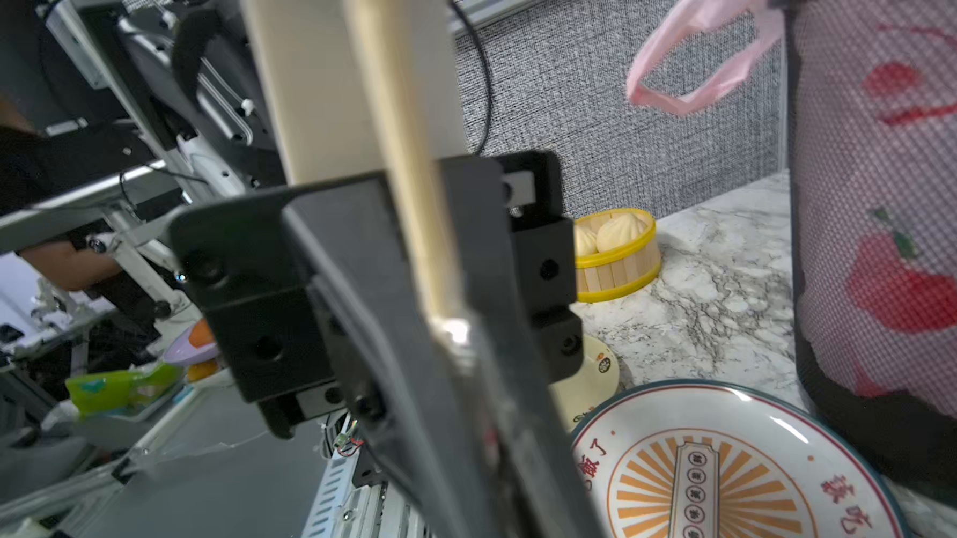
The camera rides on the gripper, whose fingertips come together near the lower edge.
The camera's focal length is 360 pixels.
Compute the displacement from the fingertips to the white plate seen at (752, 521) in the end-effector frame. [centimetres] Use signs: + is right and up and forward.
16.3, -13.1, 9.2
